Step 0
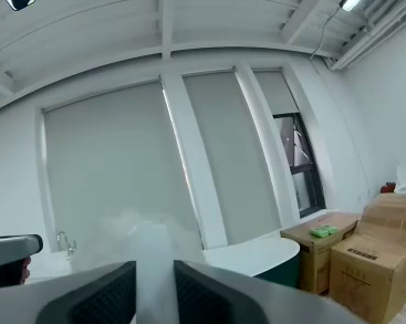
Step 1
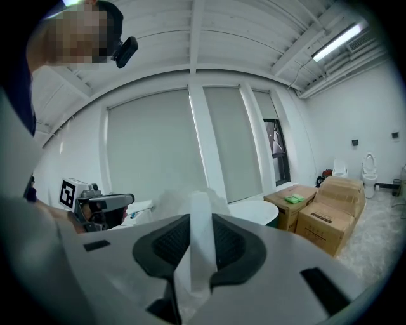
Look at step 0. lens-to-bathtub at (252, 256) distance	3.9 feet
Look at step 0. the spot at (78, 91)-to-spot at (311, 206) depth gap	2.8 feet
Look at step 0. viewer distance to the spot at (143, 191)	5.1 feet
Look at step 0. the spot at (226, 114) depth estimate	6.6 feet
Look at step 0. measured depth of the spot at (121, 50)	4.7 feet
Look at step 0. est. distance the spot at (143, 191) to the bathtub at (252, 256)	3.7 feet
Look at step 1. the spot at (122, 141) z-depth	3.9 feet
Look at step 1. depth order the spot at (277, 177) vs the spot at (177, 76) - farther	The spot at (277, 177)
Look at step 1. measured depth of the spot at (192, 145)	4.4 feet
